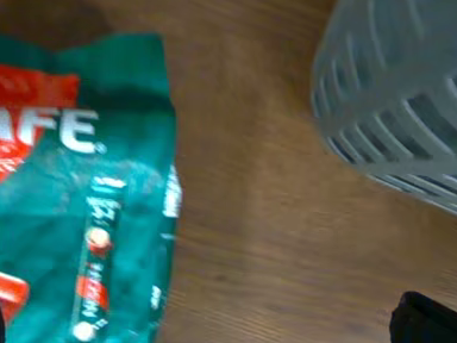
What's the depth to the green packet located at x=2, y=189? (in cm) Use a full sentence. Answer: As far as I can tell, the green packet located at x=2, y=189 is 17.0 centimeters from the camera.
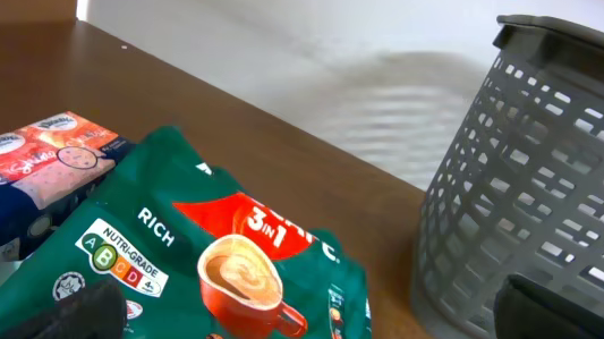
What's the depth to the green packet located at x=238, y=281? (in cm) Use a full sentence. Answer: As far as I can tell, the green packet located at x=238, y=281 is 21.2 centimeters from the camera.
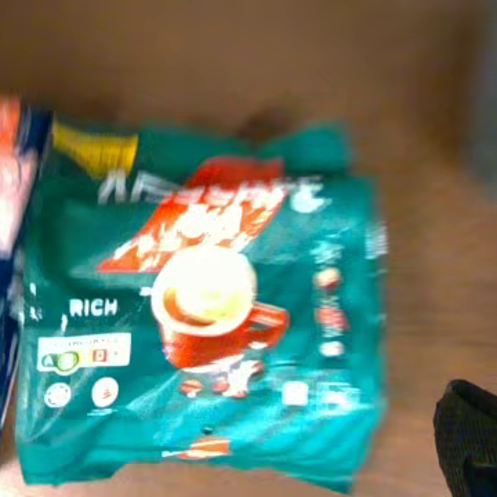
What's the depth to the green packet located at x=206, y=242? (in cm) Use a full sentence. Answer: As far as I can tell, the green packet located at x=206, y=242 is 25.0 centimeters from the camera.
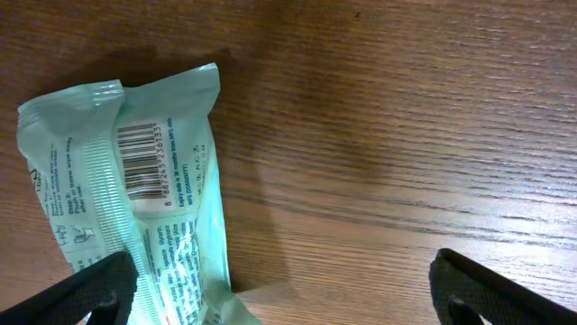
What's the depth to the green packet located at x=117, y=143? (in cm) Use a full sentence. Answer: As far as I can tell, the green packet located at x=117, y=143 is 9.5 centimeters from the camera.
